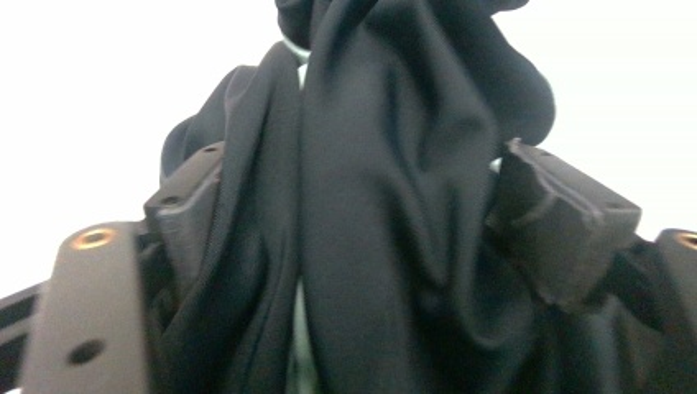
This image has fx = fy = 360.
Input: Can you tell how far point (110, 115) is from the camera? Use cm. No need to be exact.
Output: 19 cm
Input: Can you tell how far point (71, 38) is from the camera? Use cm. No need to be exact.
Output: 20 cm
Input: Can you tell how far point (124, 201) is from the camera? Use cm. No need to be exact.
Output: 17 cm
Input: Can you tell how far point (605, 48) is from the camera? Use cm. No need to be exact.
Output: 25 cm
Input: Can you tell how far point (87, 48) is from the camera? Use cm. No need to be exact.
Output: 20 cm
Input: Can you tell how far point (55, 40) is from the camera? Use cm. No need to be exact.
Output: 20 cm
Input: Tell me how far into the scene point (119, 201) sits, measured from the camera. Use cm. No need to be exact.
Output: 17 cm
